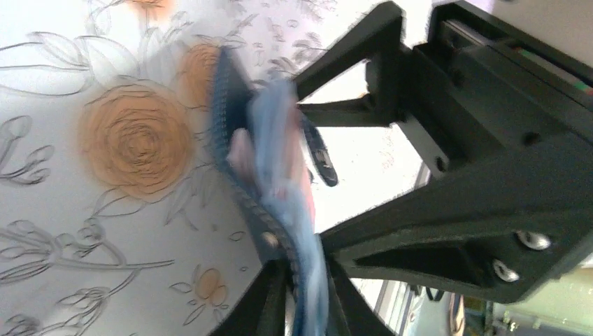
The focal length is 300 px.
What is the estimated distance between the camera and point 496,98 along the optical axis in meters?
0.10

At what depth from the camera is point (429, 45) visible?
0.477 feet

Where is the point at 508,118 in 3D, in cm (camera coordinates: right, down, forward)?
(6.6, -1.5, 9.3)

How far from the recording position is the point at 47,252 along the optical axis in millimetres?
83

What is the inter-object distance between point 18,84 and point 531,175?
13.2 cm

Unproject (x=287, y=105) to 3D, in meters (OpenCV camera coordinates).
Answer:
(-0.004, -0.023, 0.111)

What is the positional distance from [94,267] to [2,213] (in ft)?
0.09

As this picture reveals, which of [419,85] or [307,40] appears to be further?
[307,40]

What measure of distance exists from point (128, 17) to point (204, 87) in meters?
0.04

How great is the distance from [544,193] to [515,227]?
0.01 meters

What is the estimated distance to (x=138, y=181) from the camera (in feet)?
0.34

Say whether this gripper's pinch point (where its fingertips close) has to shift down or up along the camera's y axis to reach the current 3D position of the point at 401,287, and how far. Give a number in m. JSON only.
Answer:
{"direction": "down", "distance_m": 0.112}

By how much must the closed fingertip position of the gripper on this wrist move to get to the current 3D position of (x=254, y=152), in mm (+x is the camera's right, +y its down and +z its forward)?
(-16, -39, 3)

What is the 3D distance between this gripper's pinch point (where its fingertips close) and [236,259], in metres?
0.06

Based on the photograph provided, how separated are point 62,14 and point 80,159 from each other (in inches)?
1.62

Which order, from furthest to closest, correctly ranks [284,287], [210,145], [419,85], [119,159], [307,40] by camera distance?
[307,40], [419,85], [210,145], [119,159], [284,287]

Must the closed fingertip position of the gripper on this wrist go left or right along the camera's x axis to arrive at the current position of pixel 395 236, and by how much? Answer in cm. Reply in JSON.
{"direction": "right", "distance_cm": 2.6}

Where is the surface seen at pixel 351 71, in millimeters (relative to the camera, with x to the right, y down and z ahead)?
(43, -76, 240)

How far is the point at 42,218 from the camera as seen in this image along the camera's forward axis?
82 millimetres

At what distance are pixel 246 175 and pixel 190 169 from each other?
0.04 metres

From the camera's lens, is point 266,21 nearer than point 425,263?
No

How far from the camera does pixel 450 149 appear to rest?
0.14 m

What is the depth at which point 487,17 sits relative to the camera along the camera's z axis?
0.12 m

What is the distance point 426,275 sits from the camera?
104 millimetres

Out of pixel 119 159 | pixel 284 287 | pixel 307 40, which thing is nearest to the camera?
pixel 284 287

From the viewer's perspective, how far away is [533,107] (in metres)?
0.08
